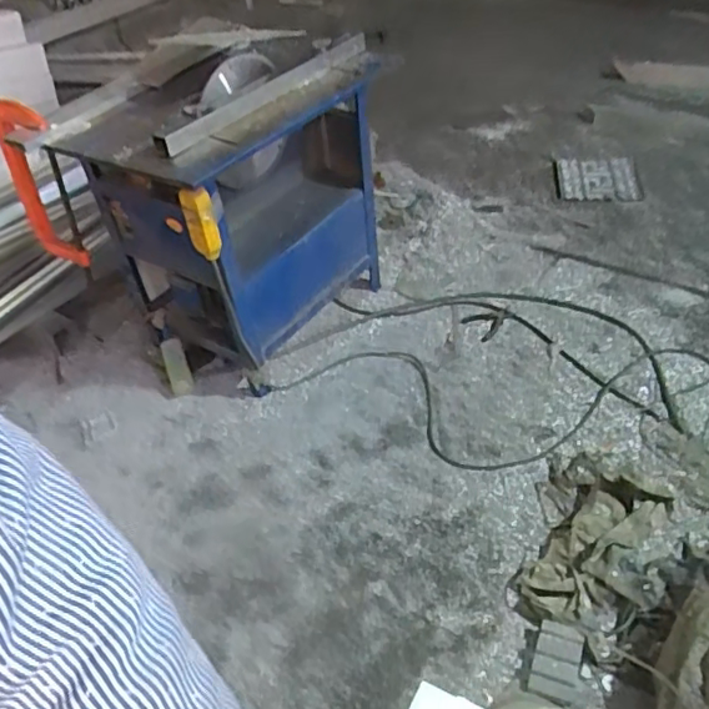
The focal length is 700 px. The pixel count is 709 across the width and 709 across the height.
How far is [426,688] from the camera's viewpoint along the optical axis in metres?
0.731

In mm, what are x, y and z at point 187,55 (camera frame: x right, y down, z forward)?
(-345, -619, 1450)

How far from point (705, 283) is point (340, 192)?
93.5cm

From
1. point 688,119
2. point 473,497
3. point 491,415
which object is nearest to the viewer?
point 473,497

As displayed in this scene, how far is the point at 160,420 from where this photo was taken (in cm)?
163.5

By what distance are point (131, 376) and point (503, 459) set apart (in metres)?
0.913

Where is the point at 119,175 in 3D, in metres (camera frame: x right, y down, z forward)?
(-0.461, -0.351, 1.372)

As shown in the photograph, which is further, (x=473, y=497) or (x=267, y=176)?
(x=267, y=176)

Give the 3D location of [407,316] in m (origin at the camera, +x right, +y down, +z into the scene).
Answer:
(0.136, -0.097, 1.790)

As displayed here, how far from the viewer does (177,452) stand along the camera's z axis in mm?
1570

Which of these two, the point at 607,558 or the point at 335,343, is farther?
the point at 335,343

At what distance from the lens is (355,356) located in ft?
5.641

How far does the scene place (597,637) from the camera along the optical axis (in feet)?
3.853

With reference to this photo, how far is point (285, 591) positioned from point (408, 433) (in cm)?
42.5

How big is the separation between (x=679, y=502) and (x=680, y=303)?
23.40 inches

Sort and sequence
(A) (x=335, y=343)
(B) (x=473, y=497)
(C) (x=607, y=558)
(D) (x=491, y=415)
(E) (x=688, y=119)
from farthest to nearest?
(E) (x=688, y=119)
(A) (x=335, y=343)
(D) (x=491, y=415)
(B) (x=473, y=497)
(C) (x=607, y=558)

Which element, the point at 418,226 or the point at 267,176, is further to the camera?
the point at 418,226

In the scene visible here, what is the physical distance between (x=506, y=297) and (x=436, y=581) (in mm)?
780

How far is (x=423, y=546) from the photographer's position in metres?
1.343

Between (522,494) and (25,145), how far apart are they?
4.020 ft

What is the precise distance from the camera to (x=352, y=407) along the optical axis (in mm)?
1607

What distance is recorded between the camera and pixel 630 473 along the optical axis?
1380 mm

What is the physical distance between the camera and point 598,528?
4.271 feet
